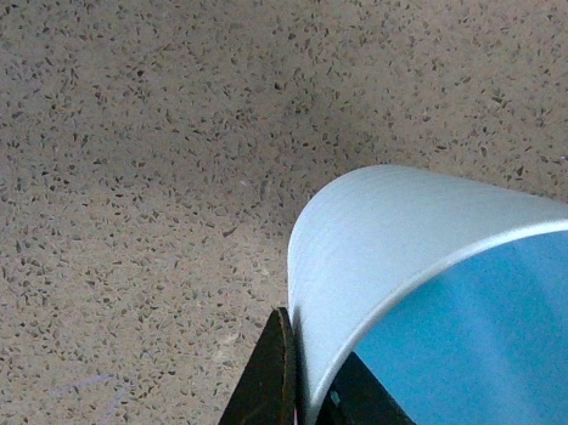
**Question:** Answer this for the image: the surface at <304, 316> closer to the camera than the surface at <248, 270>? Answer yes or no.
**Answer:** Yes

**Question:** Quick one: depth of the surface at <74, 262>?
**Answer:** Maybe 182 millimetres.

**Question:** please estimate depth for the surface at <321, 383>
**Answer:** Approximately 71 millimetres.

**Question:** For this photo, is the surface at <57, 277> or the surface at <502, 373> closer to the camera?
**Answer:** The surface at <502, 373> is closer.

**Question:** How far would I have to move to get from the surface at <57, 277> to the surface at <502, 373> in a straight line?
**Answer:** I'd say 155 millimetres.

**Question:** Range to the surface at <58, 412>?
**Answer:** The surface at <58, 412> sits about 179 millimetres away.

